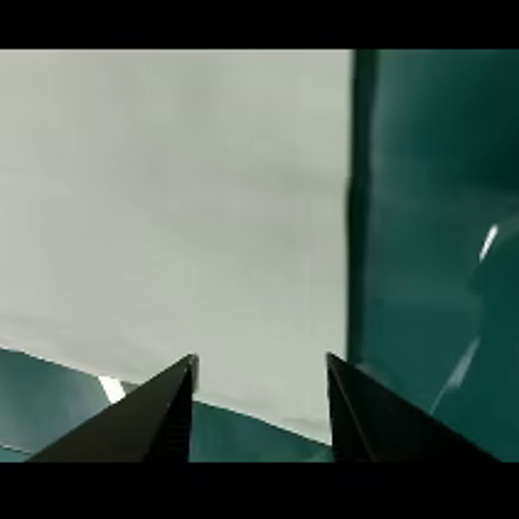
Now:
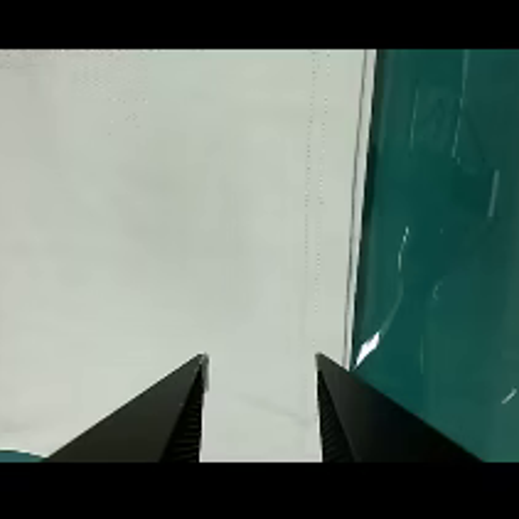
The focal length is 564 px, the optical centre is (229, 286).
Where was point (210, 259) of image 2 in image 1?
[202, 140]
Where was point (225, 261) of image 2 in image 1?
[220, 140]
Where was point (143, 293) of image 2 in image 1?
[138, 196]
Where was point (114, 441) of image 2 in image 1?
on the gripper
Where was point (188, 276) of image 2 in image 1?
[182, 167]
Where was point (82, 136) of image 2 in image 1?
out of view
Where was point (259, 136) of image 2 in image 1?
out of view
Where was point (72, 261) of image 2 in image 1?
[52, 167]
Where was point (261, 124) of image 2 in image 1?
out of view
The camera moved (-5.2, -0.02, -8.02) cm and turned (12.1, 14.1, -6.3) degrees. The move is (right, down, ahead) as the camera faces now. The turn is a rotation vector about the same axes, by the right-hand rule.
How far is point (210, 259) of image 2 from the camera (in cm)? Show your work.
Match in image 1: (202, 140)
Lens distortion: small
Without the rotation = (202, 140) rotated by (-12.1, -14.1, 6.3) degrees = (71, 250)
Shift in x = 71 − 210 = -139 px
Pixels from centre = 71 − 229 = -158 px
Depth = (focal length × move right − pixels from centre × move ahead) / shift = (564 × (-5.2) − (-158) × (-8.02)) / (-139) = (-2932.8 − 1267.16) / (-139) = -4199.96 / (-139) = 30.2 cm
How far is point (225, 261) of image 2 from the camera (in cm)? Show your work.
Match in image 1: (220, 140)
Lens distortion: small
Without the rotation = (220, 140) rotated by (-12.1, -14.1, 6.3) degrees = (90, 252)
Shift in x = 90 − 225 = -135 px
Pixels from centre = 90 − 229 = -139 px
Depth = (focal length × move right − pixels from centre × move ahead) / shift = (564 × (-5.2) − (-139) × (-8.02)) / (-135) = (-2932.8 − 1114.78) / (-135) = -4047.58 / (-135) = 30.0 cm
